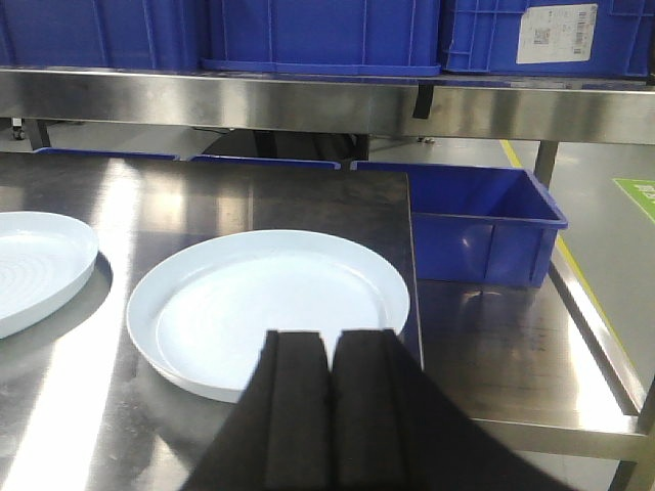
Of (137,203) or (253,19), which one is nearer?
(137,203)

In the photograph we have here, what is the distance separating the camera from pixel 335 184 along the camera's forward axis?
0.570 metres

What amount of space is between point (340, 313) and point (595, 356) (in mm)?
793

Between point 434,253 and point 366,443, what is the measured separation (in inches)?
42.91

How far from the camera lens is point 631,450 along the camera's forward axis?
74.7 centimetres

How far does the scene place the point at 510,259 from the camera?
1.126 meters

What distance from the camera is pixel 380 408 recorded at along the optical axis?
0.087 meters

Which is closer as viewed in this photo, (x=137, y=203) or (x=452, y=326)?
(x=137, y=203)

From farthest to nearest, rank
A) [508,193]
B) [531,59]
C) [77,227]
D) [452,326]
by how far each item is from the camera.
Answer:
[508,193], [452,326], [531,59], [77,227]

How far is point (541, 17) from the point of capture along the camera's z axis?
0.707 m

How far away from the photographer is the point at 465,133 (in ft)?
1.926

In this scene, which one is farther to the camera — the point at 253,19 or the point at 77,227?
the point at 253,19

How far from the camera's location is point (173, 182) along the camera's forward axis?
1.853ft

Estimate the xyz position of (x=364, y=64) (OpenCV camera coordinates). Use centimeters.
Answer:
(5.5, -23.5, 73.3)

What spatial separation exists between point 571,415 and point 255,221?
25.16 inches

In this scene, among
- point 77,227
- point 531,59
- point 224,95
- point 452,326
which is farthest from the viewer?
point 452,326

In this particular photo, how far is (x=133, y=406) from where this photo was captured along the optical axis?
27.8cm

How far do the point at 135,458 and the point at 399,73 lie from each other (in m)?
0.613

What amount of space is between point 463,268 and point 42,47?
90.0cm

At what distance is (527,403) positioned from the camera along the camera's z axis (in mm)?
845

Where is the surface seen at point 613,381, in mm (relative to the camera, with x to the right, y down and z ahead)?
(500, 269, 888)

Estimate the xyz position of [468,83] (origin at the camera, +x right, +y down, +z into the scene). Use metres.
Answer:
(0.162, -0.165, 0.582)

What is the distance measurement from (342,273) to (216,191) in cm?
21.3
